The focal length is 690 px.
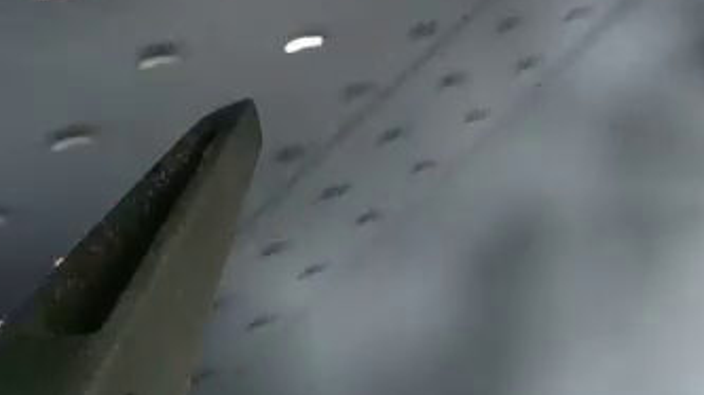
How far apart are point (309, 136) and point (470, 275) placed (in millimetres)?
74

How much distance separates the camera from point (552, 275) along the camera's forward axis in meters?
0.210

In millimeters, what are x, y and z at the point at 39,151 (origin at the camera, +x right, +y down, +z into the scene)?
(-61, -10, 148)

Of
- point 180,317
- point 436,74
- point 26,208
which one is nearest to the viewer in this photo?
point 180,317

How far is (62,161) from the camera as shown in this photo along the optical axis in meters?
0.152

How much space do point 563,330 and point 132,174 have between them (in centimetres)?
12.7

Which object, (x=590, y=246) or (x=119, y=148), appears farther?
(x=590, y=246)

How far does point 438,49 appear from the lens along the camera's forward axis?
7.57 inches

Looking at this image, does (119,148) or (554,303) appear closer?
(119,148)

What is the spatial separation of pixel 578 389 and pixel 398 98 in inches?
3.93

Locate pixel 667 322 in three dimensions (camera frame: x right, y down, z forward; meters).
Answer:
(0.092, 0.037, 0.189)

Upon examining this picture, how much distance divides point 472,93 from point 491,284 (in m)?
0.062

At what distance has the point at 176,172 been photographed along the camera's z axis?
4.26 inches

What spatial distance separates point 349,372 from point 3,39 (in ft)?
0.472

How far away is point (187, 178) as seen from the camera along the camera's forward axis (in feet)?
0.355

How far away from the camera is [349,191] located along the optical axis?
0.213 meters

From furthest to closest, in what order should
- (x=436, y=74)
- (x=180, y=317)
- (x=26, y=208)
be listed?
(x=436, y=74) > (x=26, y=208) > (x=180, y=317)

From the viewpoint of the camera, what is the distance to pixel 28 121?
0.465ft

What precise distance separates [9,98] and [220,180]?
0.168 feet

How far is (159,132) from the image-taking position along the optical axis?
0.160 metres

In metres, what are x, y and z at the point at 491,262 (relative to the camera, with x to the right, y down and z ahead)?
(0.046, 0.021, 0.221)

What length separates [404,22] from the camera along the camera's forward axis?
0.583 ft
